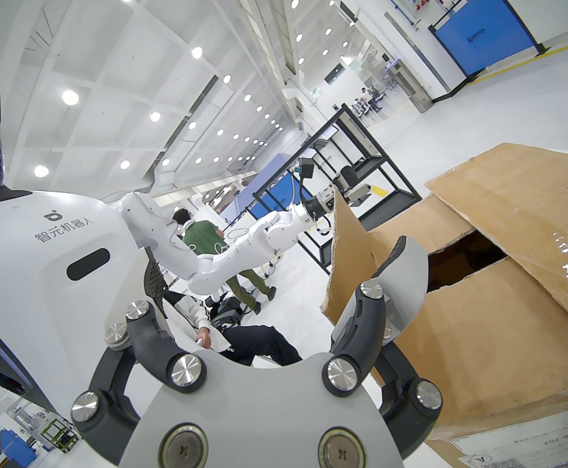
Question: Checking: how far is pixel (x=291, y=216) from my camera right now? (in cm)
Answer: The camera is 55.9cm from pixel (x=291, y=216).

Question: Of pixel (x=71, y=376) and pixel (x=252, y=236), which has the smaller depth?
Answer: Pixel (x=71, y=376) is closer to the camera.

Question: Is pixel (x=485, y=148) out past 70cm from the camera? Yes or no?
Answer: Yes.

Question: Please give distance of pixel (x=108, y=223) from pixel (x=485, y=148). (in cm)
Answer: Around 241.1cm.

